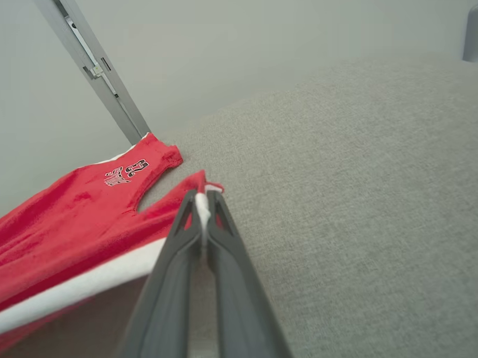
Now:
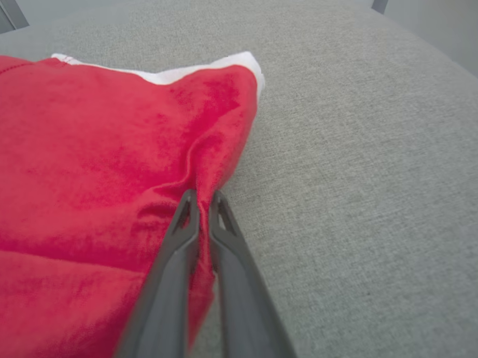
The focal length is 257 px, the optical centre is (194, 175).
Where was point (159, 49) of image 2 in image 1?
[279, 140]
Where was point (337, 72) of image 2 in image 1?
[462, 137]
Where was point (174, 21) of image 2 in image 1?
[283, 115]
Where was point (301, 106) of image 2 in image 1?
[435, 175]
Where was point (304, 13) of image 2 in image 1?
[405, 85]
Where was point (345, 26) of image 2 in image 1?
[454, 90]
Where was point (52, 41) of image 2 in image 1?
[188, 146]
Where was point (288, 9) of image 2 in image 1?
[387, 84]
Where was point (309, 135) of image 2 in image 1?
[453, 202]
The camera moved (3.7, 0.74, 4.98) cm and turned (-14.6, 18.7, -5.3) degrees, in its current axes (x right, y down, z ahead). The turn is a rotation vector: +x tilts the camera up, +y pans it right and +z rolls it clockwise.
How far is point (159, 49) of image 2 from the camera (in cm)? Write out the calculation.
Match in image 1: (279, 140)
Lens distortion: small
With the camera's turn undone = (279, 140) rotated by (14.6, -18.7, 5.3) degrees = (200, 77)
Parallax in x = 200 - 159 = 41 px
Pixels from centre = 200 - 194 = 6 px
Depth = (focal length * move right - pixels from centre * move ahead) / parallax = (257 * 3.7 - 6 * 4.98) / 41 = (950.9 - 29.88) / 41 = 921.02 / 41 = 22.5 cm
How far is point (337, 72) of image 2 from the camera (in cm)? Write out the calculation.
Match in image 1: (462, 137)
Lens distortion: too large to triangulate
Depth by eye: about 18.7 cm
